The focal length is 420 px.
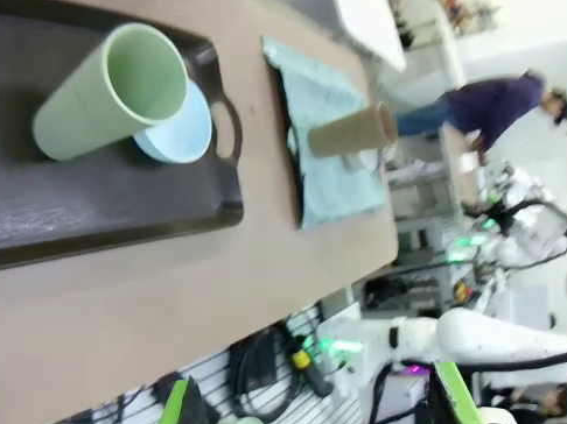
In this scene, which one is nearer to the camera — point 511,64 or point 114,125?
point 114,125

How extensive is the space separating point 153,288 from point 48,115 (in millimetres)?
234

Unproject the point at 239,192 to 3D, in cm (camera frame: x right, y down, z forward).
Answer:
(-6.2, -2.8, 60.3)

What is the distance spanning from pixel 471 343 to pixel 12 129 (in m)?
0.926

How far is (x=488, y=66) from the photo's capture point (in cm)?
374.1

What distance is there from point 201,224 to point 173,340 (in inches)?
6.05

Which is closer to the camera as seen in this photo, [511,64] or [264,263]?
[264,263]

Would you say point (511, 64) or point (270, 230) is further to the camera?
point (511, 64)

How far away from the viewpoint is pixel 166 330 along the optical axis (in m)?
0.486

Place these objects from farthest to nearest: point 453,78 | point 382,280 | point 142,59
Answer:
1. point 453,78
2. point 382,280
3. point 142,59

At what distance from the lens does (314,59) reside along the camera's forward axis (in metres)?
0.924

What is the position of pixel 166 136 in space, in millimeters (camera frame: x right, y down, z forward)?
(-131, -85, 460)

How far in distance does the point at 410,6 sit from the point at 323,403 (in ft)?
13.630

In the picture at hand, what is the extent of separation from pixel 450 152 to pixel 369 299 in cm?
114.7

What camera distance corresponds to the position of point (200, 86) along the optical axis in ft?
1.960

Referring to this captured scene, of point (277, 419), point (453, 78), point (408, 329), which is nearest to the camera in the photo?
point (277, 419)

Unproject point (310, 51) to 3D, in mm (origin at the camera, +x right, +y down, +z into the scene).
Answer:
(62, -364, 917)

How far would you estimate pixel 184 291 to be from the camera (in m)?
0.522

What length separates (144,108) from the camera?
1.209 ft

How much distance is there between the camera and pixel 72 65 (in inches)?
16.60

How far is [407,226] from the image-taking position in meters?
2.553

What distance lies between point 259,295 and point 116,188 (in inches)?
11.37

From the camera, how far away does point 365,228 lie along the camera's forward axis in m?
1.011
